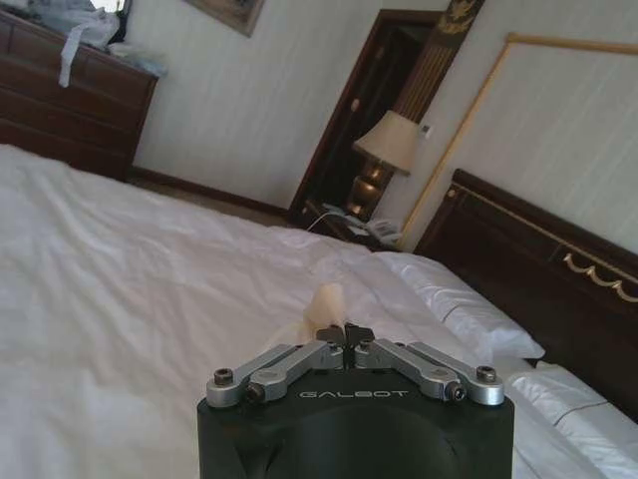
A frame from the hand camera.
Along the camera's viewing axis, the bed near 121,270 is ninety-seven centimetres out.
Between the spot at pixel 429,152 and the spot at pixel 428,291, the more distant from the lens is the spot at pixel 429,152.
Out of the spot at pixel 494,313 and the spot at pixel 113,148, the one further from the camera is the spot at pixel 113,148.
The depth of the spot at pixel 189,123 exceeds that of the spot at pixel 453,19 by fifty-nine centimetres.
